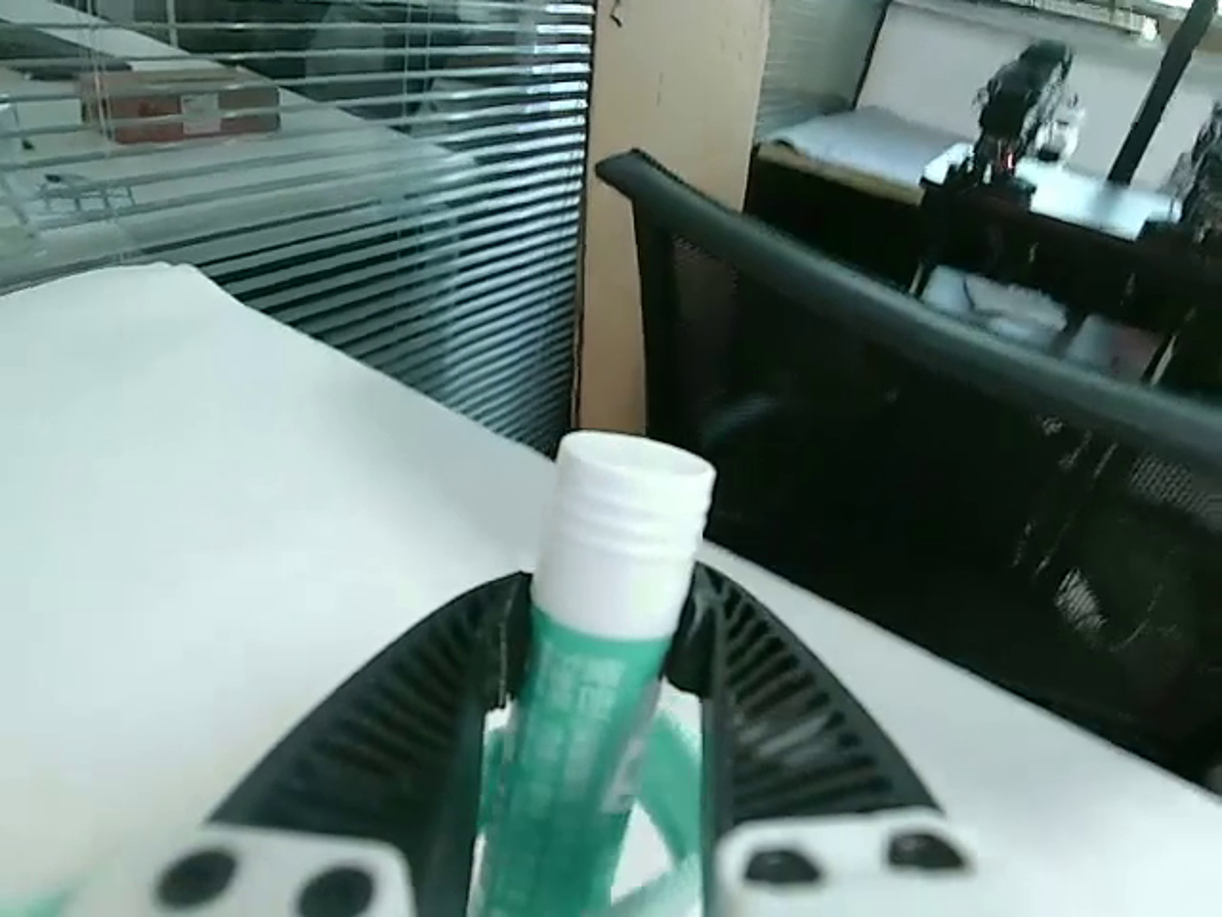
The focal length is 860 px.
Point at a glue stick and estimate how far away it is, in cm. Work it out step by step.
Position in the image: (625, 526)
Endpoints: (525, 670), (656, 696)
Span in pixels = √((656 − 525)² + (696 − 670)²) = 134 px
Actual span ≈ 2.0 cm
Depth = focal length × actual span / span in pixels = 860 × 2.0 / 134 = 12.8 cm
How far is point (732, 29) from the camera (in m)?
1.05
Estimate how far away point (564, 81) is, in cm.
100.8
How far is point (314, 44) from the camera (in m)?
0.78
